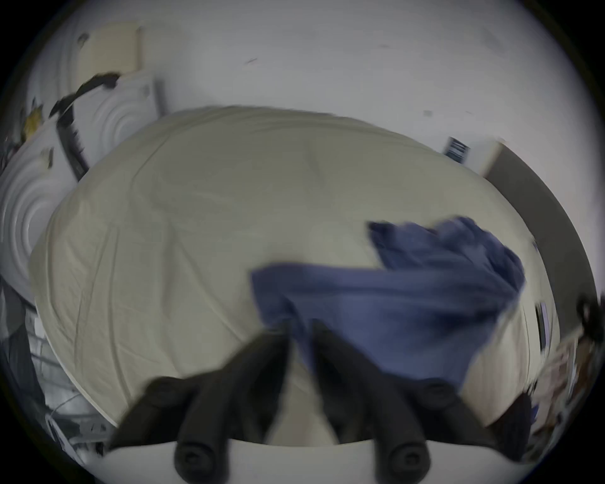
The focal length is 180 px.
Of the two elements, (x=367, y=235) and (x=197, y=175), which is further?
(x=197, y=175)

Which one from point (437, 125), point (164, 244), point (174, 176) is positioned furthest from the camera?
point (437, 125)

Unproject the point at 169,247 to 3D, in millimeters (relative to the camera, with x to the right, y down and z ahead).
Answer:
(-172, 6, 191)

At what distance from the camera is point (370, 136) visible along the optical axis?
0.551 m

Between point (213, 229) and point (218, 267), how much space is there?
0.194 ft

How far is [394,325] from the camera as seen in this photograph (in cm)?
17.1

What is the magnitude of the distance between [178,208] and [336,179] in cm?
27.7

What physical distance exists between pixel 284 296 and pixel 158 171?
14.84 inches

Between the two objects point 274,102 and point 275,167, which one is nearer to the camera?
point 275,167

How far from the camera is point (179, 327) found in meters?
0.141

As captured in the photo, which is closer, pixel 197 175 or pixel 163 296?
pixel 163 296

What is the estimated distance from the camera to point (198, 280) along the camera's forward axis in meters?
0.174

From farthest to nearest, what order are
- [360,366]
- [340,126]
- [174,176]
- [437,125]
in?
[437,125]
[340,126]
[174,176]
[360,366]

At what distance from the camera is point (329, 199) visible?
27.9 cm

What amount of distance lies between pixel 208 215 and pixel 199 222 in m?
0.018

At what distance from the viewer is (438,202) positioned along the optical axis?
346mm

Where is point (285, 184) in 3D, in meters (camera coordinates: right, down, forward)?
(-0.028, -0.098, 0.290)

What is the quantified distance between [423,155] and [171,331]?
88.0cm

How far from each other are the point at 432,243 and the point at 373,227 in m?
0.111

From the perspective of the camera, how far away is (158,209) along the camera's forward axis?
22.5cm

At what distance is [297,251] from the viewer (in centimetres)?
21.4

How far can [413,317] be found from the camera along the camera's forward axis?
0.577 feet

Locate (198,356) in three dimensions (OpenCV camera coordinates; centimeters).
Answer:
(-9.9, 10.8, 12.9)
